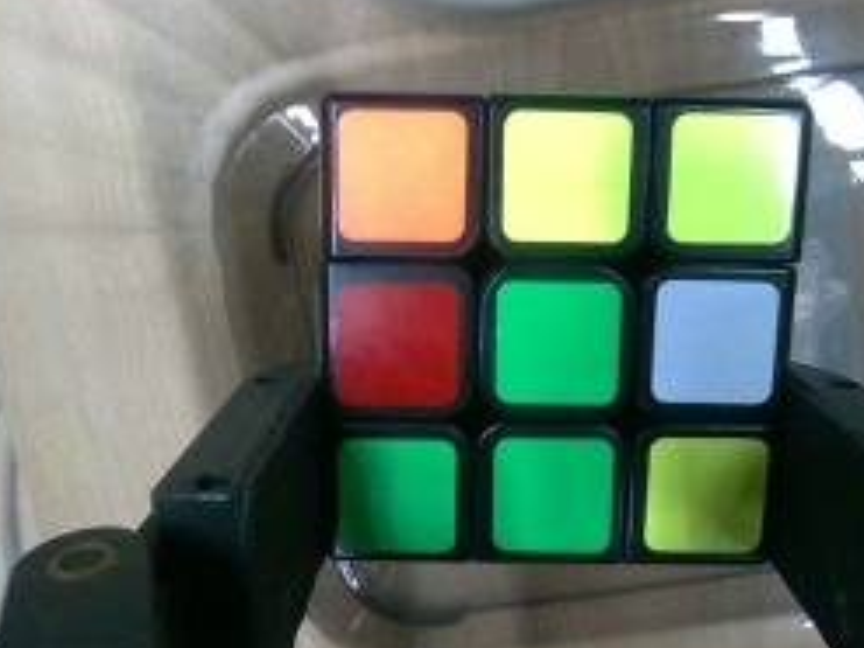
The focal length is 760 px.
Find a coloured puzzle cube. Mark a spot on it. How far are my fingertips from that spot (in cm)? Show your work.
Where the fingertips would meet: pixel (527, 422), depth ~ 11.2 cm
Coloured puzzle cube: pixel (564, 229), depth ~ 8.8 cm
Ahead = object depth - fingertip depth = 8.8 - 11.2 = -2.4 cm
Right of the fingertips ~ 0.2 cm
Down from the fingertips ~ -2.4 cm
Total distance = sqrt(ahead**2 + right**2 + down**2) = sqrt((-2.4)**2 + 0.2**2 + (-2.4)**2) = 3.4 cm
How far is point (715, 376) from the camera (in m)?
0.09
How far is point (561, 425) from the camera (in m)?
0.09
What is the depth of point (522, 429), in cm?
9.3
